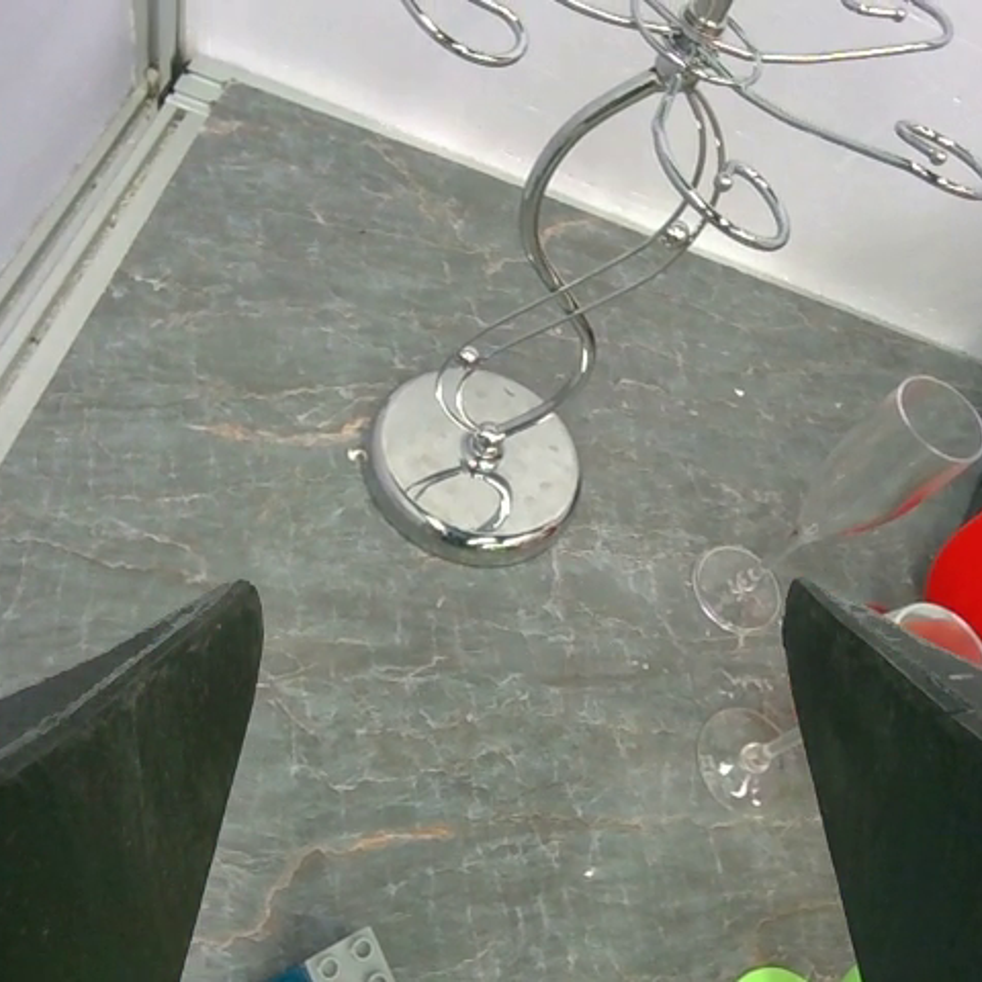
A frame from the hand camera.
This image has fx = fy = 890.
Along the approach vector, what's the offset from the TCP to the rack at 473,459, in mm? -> 297mm
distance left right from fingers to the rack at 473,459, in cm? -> Left by 3.8cm
